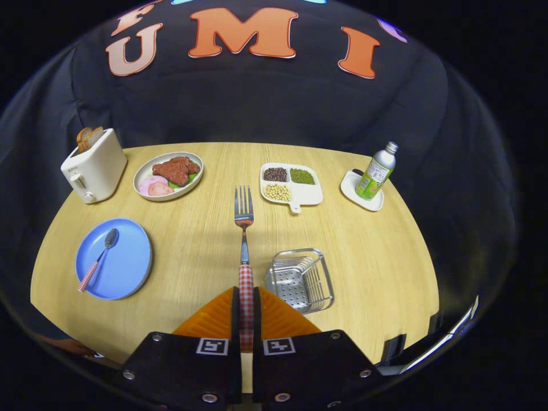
shallower of the point at [277, 281] and the point at [272, 113] - The point at [277, 281].
the point at [165, 322] observed depth - 0.217 meters.
more remote of the point at [287, 217] and the point at [153, 246] - The point at [287, 217].
the point at [90, 169] depth from viewpoint - 0.280 meters.
3D dist the point at [277, 281] to the point at [272, 113] - 0.614 meters.
camera range to the point at [175, 251] - 0.316 meters.
dist the point at [90, 169] to the point at [153, 246] - 0.285 meters.
